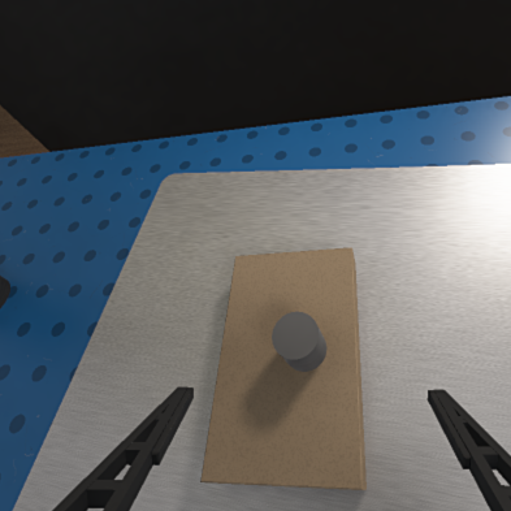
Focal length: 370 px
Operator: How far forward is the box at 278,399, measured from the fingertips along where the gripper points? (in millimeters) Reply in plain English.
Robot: To be level with the box at 278,399, the gripper must still advance 75 millimeters.
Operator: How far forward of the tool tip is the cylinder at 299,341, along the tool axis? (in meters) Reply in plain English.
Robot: Counting only the direction the gripper points, the cylinder at 299,341 is ahead of the jaw tips by 0.068 meters.
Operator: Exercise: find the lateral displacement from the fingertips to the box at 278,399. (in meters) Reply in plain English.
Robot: The horizontal offset in the image from the tool tip to the box at 278,399 is 0.019 meters left.
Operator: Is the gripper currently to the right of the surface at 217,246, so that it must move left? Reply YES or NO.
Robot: YES
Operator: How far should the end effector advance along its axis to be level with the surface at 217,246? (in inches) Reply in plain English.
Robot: Along the gripper's pointing direction, the surface at 217,246 lies ahead of the fingertips by 7.7 inches.
